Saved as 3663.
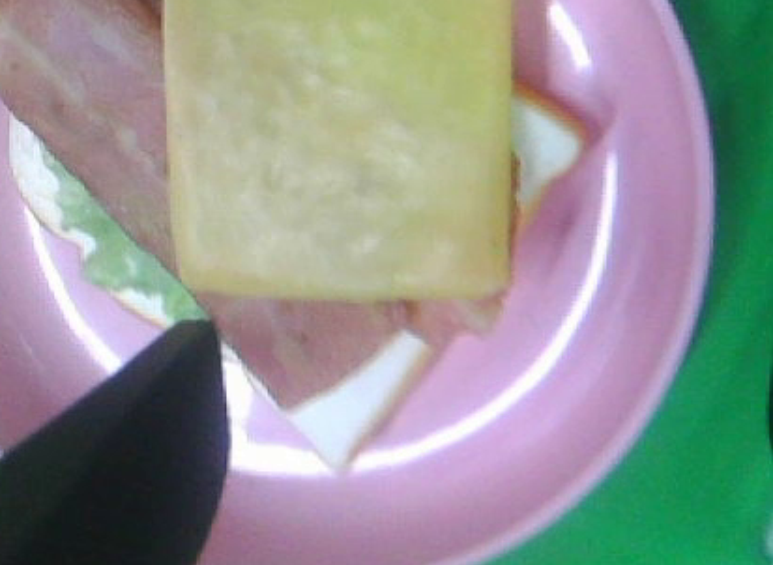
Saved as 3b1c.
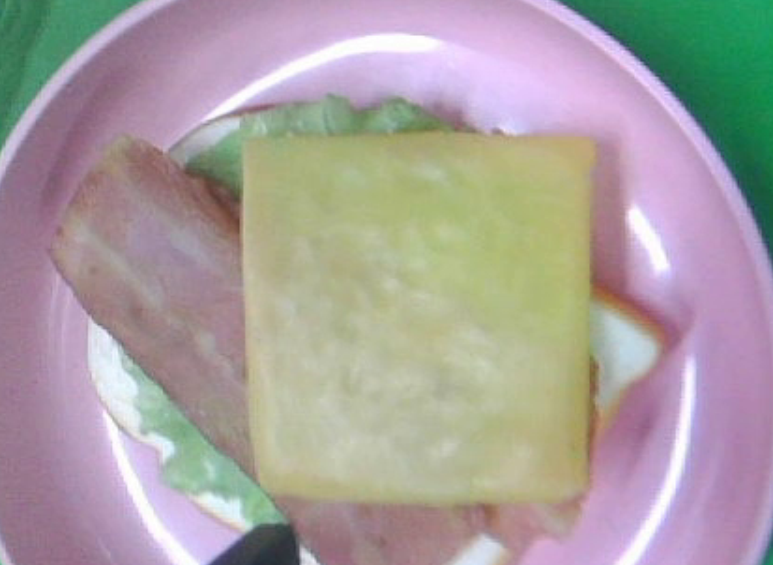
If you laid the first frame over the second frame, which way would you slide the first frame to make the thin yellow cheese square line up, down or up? down
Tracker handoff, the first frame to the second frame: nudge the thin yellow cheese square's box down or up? down
